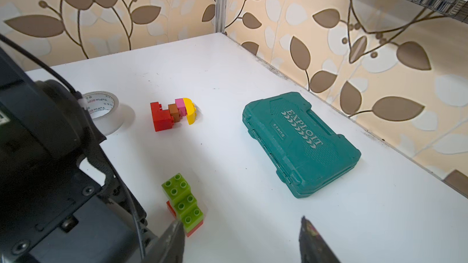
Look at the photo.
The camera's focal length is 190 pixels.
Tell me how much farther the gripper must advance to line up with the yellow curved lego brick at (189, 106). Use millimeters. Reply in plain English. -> The forward distance from the fingertips along the approach axis to the yellow curved lego brick at (189, 106) is 394 millimeters.
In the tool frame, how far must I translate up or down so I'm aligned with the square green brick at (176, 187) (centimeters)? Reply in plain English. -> The TCP, moving up or down in the tool frame to center on the square green brick at (176, 187), needs to go 14.1 centimeters down.
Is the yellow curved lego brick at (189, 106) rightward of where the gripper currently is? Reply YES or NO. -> NO
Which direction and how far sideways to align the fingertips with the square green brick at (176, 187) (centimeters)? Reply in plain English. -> The left-right offset of the square green brick at (176, 187) with respect to the end effector is 10.9 centimeters to the left.
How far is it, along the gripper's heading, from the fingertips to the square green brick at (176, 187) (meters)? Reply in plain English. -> Only counting the approach direction, the square green brick at (176, 187) is forward of the fingertip plane by 0.177 meters.
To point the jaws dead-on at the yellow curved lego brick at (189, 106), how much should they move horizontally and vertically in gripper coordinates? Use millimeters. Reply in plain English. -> In the gripper's frame, pointing the fingers straight at the yellow curved lego brick at (189, 106) calls for a shift of 136 millimeters to the left and 97 millimeters down.
